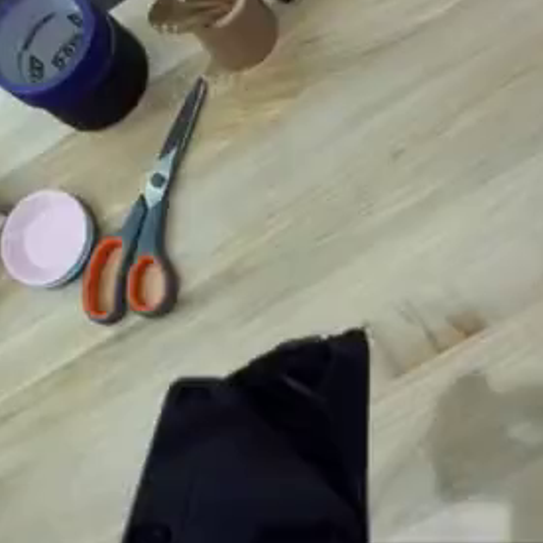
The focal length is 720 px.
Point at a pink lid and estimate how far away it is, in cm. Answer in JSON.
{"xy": [48, 231], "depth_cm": 58.1}
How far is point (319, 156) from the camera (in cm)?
54.4
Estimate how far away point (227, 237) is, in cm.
55.1
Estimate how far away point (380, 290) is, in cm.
51.0
